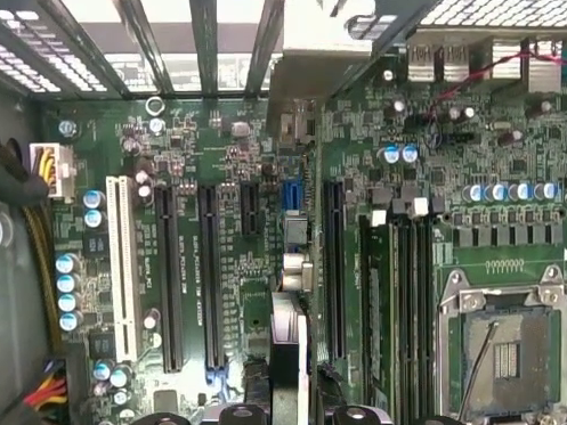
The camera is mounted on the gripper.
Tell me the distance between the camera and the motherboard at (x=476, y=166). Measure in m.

0.240

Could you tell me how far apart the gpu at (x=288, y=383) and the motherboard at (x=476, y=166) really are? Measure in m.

0.167

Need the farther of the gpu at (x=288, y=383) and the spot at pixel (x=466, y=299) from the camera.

spot at pixel (x=466, y=299)

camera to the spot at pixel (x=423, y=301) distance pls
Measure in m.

0.233

